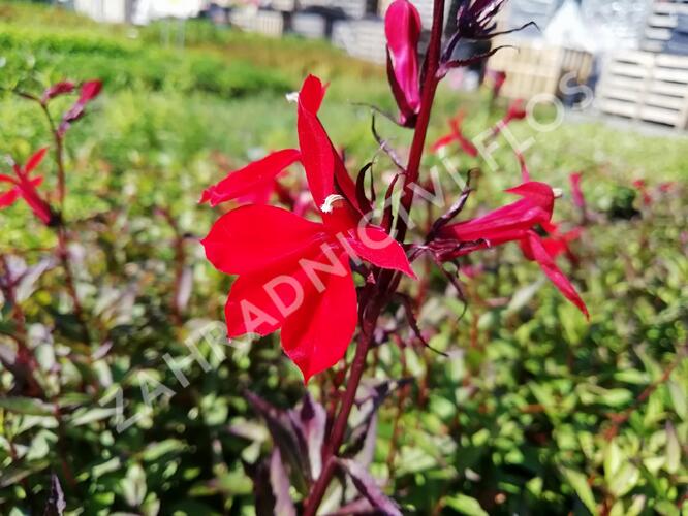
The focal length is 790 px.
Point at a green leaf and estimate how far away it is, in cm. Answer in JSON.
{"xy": [673, 450], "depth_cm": 39.0}
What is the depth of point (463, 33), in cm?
26.9
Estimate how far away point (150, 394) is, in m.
0.435
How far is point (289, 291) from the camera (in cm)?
24.1
